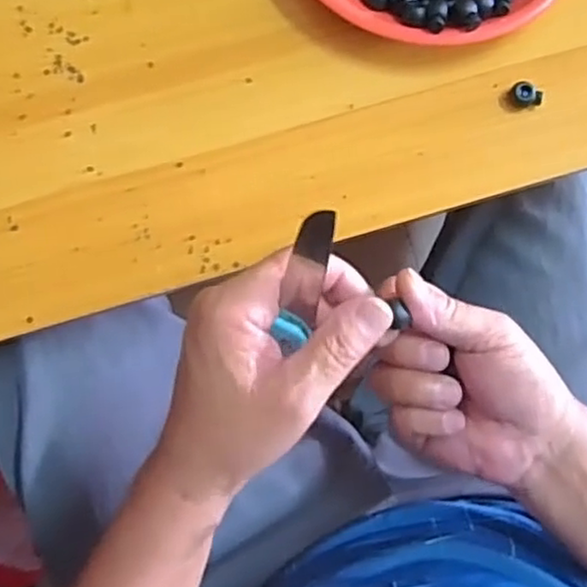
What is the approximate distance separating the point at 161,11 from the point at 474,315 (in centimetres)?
27.2

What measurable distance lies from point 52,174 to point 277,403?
0.221 metres

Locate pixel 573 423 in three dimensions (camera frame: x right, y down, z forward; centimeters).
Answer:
(14.4, 6.6, 33.9)

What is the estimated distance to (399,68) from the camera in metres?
0.409

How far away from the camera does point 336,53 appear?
41.5 centimetres

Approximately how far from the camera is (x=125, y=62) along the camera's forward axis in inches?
16.87

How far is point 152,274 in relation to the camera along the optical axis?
42.0cm

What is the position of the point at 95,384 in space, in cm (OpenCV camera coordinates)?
(-12.9, 5.9, 48.3)

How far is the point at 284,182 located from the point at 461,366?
155 mm

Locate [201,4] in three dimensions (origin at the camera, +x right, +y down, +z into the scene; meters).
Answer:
(-0.056, -0.182, 0.427)

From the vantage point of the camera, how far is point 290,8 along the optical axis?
1.381ft

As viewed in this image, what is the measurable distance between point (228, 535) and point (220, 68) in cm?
30.8

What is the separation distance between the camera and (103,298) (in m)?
0.426

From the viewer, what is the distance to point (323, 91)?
414 mm

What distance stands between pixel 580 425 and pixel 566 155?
0.166m

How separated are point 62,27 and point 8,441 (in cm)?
26.9

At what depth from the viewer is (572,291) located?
0.501 meters

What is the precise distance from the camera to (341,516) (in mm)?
459
